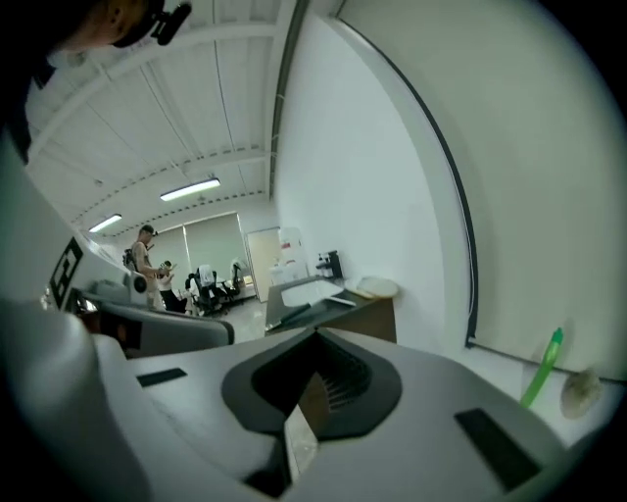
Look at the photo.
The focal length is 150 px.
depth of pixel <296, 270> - 1.89m.
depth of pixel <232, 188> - 3.44m.
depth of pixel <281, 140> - 1.85m.
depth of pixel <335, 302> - 0.56m.
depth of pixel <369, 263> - 0.65m.
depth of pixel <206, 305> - 2.74m.
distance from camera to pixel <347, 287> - 0.66m.
